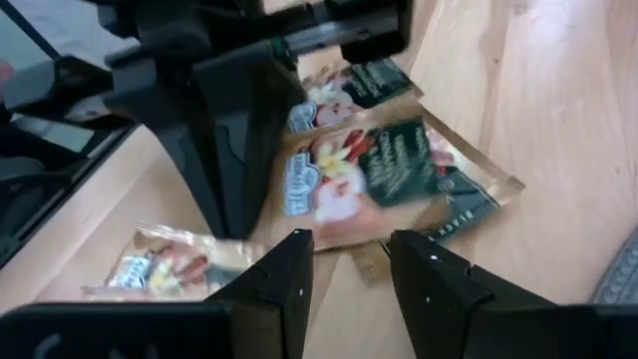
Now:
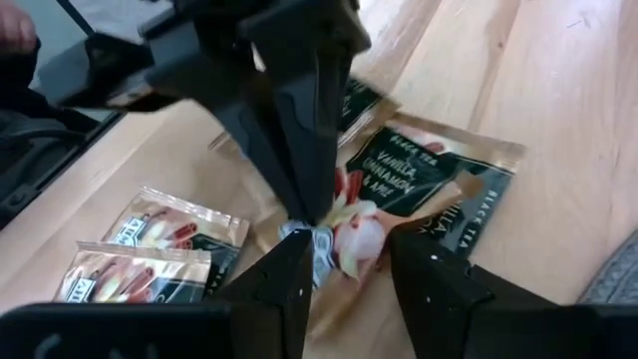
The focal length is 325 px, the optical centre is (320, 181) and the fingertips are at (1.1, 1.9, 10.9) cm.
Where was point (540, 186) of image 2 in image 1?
[558, 201]
